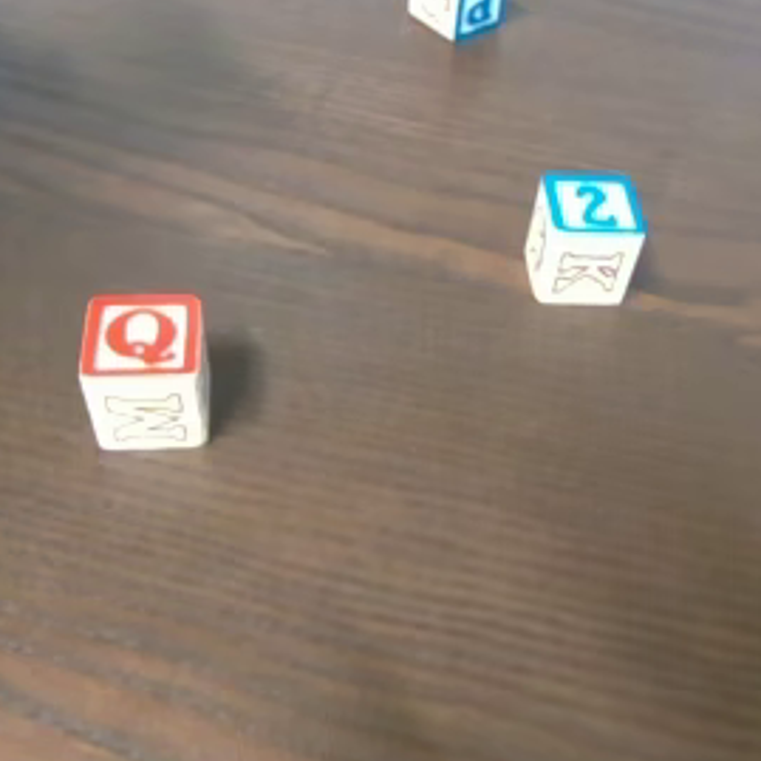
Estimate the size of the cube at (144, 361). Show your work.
Physical size: about 4.1 cm
Edge pixels: (144, 295), (144, 448)
Size in pixels = 448 - 295 = 153 px
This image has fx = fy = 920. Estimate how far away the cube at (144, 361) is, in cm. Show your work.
Distance = focal length * physical size / size in pixels = 920 * 4.1 / 153 = 24.7 cm
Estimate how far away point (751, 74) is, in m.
0.41
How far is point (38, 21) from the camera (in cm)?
38.4
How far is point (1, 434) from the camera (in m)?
0.26
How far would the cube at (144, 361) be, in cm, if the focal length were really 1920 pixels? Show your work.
Distance = focal length * physical size / size in pixels = 1920 * 4.1 / 153 = 51.5 cm
